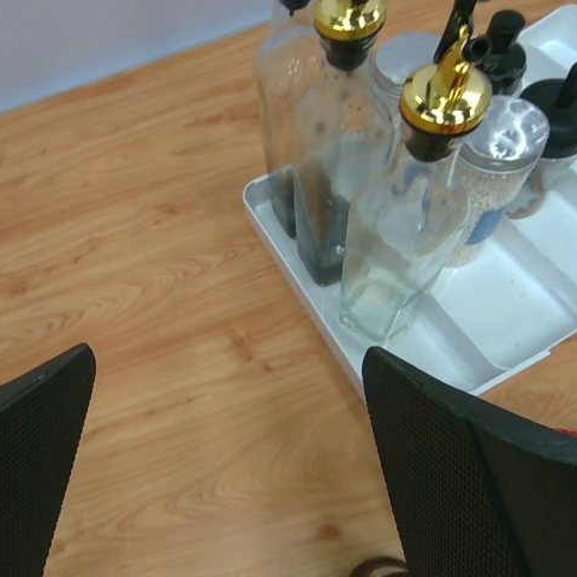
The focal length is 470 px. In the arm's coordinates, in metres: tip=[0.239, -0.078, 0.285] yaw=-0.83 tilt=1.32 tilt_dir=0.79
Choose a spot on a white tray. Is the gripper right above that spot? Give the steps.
White tray: at (494, 315)
Where the gripper would land: (287, 458)
Error right in the picture ≈ 0.186 m
Error up in the picture ≈ 0.116 m
Picture right, in the arm's axes = (cos(yaw), sin(yaw)) = (cos(-0.83), sin(-0.83)) = (0.675, -0.738)
Picture up, in the arm's axes = (-sin(yaw), cos(yaw)) = (0.738, 0.675)
Move = error right * picture right + error up * picture up = 0.186 * (0.675, -0.738) + 0.116 * (0.738, 0.675) = (0.211, -0.059) m
New position = tip + move = (0.239, -0.078) + (0.211, -0.059) = (0.450, -0.137) m
Length of the move = sqrt(0.211^2 + (-0.059)^2) = 0.219 m
Lined up (within 0.02 m)? 0.219 >= 0.02, so no
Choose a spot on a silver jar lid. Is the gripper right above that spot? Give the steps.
Silver jar lid: at (507, 143)
Where the gripper would land: (287, 458)
Error right in the picture ≈ 0.162 m
Error up in the picture ≈ 0.176 m
Picture right, in the arm's axes = (cos(yaw), sin(yaw)) = (cos(-0.83), sin(-0.83)) = (0.675, -0.738)
Picture up, in the arm's axes = (-sin(yaw), cos(yaw)) = (0.738, 0.675)
Move = error right * picture right + error up * picture up = 0.162 * (0.675, -0.738) + 0.176 * (0.738, 0.675) = (0.239, -0.001) m
New position = tip + move = (0.239, -0.078) + (0.239, -0.001) = (0.478, -0.079) m
Length of the move = sqrt(0.239^2 + (-0.001)^2) = 0.239 m
Lined up (within 0.02 m)? 0.239 >= 0.02, so no
